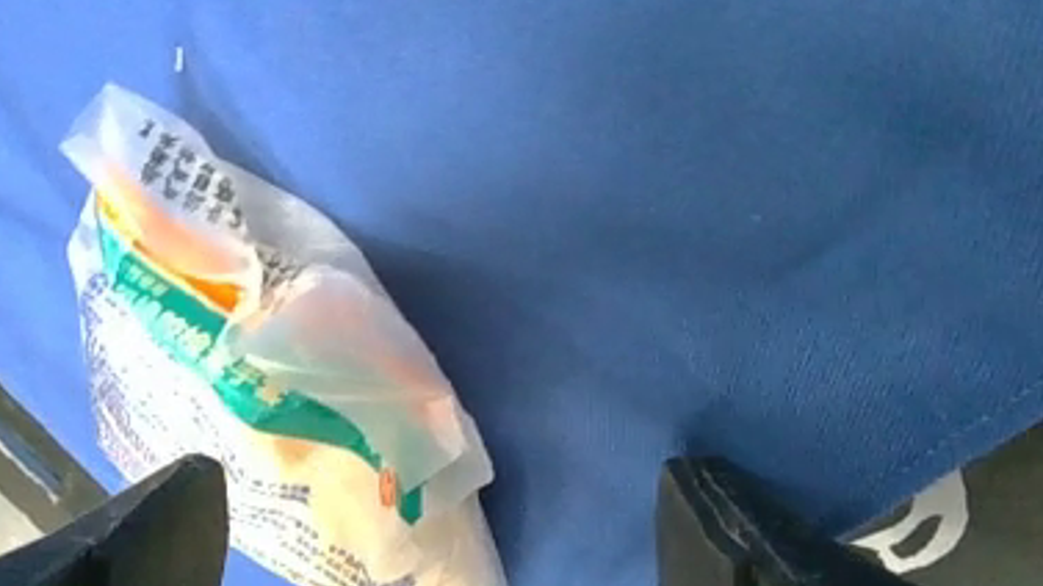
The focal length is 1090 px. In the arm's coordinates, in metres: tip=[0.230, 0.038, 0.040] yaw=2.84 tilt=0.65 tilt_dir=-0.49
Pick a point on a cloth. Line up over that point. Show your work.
Cloth: pixel (792, 70)
Spot straight below the gripper: (520, 389)
Offset right in the picture ≈ 0.030 m
Offset up in the picture ≈ 0.064 m
Picture right, in the arm's axes = (cos(yaw), sin(yaw)) = (cos(2.84), sin(2.84)) = (-0.955, 0.297)
Picture up, in the arm's axes = (-sin(yaw), cos(yaw)) = (-0.297, -0.955)
Move = offset right · picture right + offset up · picture up = 0.030 · (-0.955, 0.297) + 0.064 · (-0.297, -0.955) = (-0.048, -0.052) m
Target = tip + move = (0.230, 0.038) + (-0.048, -0.052) = (0.182, -0.014) m
Length of the move = √((-0.048)² + (-0.052)²) = 0.071 m
Lined up already (within 0.02 m)? 0.071 ≥ 0.02, so no
